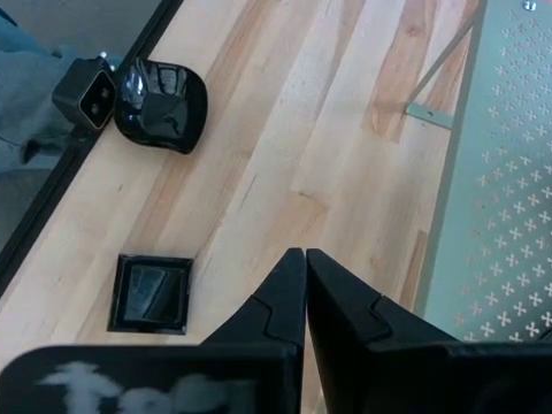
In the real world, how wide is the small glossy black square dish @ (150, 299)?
2.4 inches.
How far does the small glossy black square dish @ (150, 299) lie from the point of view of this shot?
12.1 inches.
